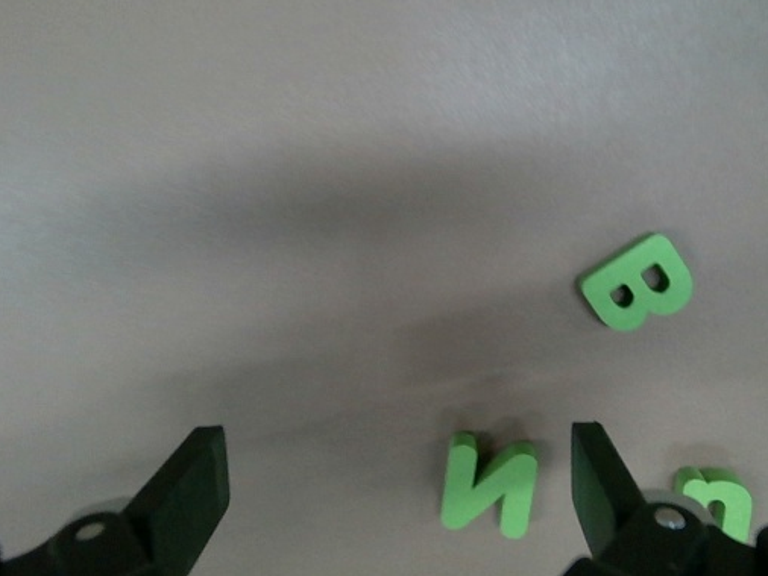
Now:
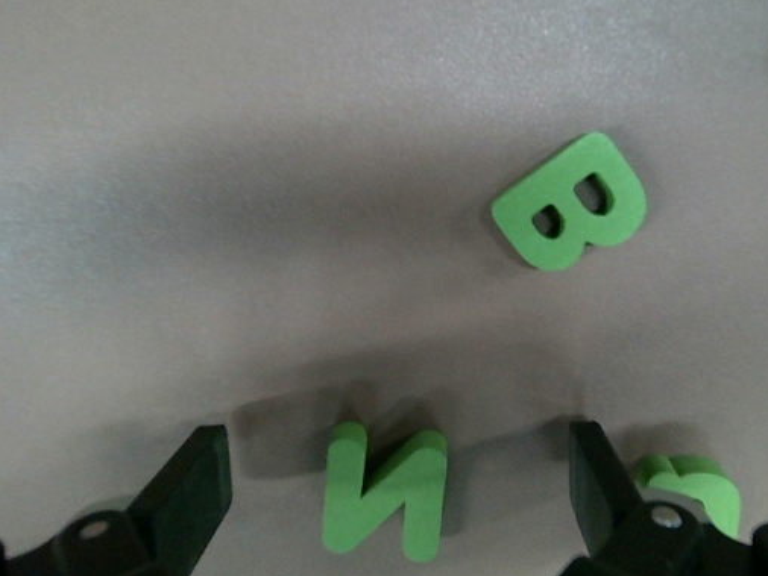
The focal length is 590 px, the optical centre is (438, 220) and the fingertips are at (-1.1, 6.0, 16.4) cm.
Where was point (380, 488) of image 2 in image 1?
[486, 482]
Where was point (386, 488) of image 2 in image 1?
[490, 483]
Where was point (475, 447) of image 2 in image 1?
[558, 456]
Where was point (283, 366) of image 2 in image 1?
[410, 386]
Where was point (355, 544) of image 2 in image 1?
[466, 523]
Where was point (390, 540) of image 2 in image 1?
[492, 521]
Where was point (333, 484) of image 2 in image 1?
[451, 478]
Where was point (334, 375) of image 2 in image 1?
[453, 397]
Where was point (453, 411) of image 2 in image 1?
[542, 428]
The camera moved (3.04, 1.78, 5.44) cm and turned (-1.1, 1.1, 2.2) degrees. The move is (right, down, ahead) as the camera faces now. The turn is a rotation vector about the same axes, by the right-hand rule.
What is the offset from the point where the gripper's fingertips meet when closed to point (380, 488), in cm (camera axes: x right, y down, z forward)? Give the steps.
In image 1: (486, 482)
Lens distortion: small
Corrected for the turn = (486, 482) rotated by (1.1, -1.1, -2.2) degrees = (484, 466)
Disparity in x = 484 − 380 = 104 px
Pixels from centre = 484 − 438 = 46 px
Depth = (focal length × move right − pixels from centre × move ahead) / disparity = (590 × 3.04 − 46 × 5.44) / 104 = (1793.6 − 250.24) / 104 = 1543.36 / 104 = 14.8 cm
Right of the camera = (x − centre x) × depth / focal length = (380 − 438) × 14.8 / 590 = -1.5 cm
Down from the camera = (y − centre y) × depth / focal length = (488 − 220) × 14.8 / 590 = 6.7 cm
From the fingertips = (right, down, depth) − fingertips = (-1.5, 6.7, 14.8) − (-1.1, 6.0, 16.4) = (-0.4, 0.7, -1.6) cm
Would closing now pinch that exact spot? yes
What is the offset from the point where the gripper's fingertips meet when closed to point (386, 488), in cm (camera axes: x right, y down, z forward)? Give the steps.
In image 1: (490, 483)
Lens distortion: small
Corrected for the turn = (490, 483) rotated by (1.1, -1.1, -2.2) degrees = (488, 467)
Disparity in x = 488 − 386 = 102 px
Pixels from centre = 488 − 438 = 50 px
Depth = (focal length × move right − pixels from centre × move ahead) / disparity = (590 × 3.04 − 50 × 5.44) / 102 = (1793.6 − 272) / 102 = 1521.6 / 102 = 14.9 cm
Right of the camera = (x − centre x) × depth / focal length = (386 − 438) × 14.9 / 590 = -1.3 cm
Down from the camera = (y − centre y) × depth / focal length = (488 − 220) × 14.9 / 590 = 6.8 cm
From the fingertips = (right, down, depth) − fingertips = (-1.3, 6.8, 14.9) − (-1.1, 6.0, 16.4) = (-0.2, 0.8, -1.5) cm
Would closing now pinch that exact spot? yes
